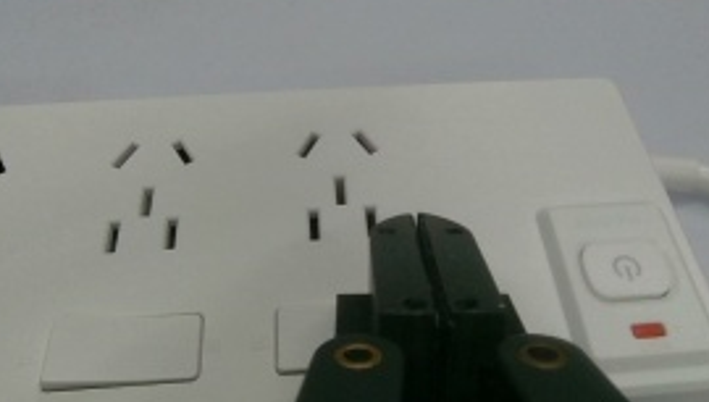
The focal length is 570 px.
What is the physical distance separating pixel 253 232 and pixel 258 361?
0.030 m

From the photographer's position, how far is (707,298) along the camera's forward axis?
0.381 ft

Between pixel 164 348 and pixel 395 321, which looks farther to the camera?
pixel 164 348

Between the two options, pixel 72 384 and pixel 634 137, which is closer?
pixel 72 384

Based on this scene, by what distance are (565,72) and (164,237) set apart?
14.1 centimetres

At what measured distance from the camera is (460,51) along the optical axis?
199 millimetres

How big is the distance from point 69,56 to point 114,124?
7.1 centimetres

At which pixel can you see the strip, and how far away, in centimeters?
[198, 264], 12.0 centimeters

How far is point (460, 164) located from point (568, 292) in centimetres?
3.9

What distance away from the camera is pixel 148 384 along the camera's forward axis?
0.345 feet

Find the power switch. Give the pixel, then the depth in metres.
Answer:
[621,274], 0.117 metres

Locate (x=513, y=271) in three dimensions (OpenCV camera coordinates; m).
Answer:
(0.033, 0.015, 0.119)

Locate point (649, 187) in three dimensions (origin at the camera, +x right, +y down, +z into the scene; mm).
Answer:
(69, -3, 133)

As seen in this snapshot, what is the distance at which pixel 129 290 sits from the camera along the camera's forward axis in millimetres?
116

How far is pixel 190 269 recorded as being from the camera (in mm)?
119

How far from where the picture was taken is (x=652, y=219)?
0.416 ft

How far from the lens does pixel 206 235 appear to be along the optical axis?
0.124 metres

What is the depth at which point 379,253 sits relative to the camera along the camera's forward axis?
0.092m

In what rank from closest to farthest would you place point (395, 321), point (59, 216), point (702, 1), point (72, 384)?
1. point (395, 321)
2. point (72, 384)
3. point (59, 216)
4. point (702, 1)
